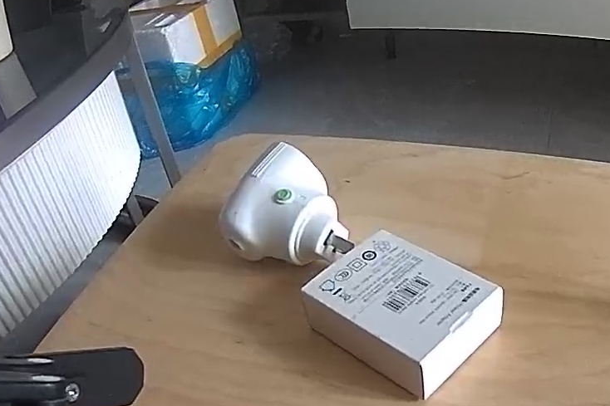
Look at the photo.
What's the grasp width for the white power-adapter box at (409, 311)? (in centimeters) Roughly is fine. 8 cm.
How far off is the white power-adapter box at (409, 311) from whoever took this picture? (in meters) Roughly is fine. 0.27 m.
